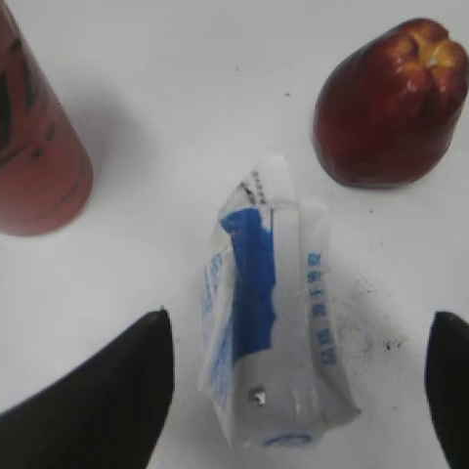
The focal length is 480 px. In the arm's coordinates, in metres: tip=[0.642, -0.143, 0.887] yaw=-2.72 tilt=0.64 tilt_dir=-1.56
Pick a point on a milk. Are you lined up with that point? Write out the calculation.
Milk: pixel (271, 333)
Where the gripper would land if lowered vertically: (292, 349)
Error right in the image ≈ -0.006 m
Error up in the image ≈ 0.004 m
Image right, in the arm's axes = (cos(yaw), sin(yaw)) = (cos(-2.72), sin(-2.72)) = (-0.912, -0.409)
Image up, in the arm's axes = (-sin(yaw), cos(yaw)) = (0.409, -0.912)
Move = error right × image right + error up × image up = -0.006 × (-0.912, -0.409) + 0.004 × (0.409, -0.912) = (0.007, -0.001) m
Target = tip + move = (0.642, -0.143) + (0.007, -0.001) = (0.649, -0.144) m
Distance to move = √(0.007² + (-0.001)²) = 0.007 m
Lined up (within 0.02 m)? 0.007 < 0.02, so yes
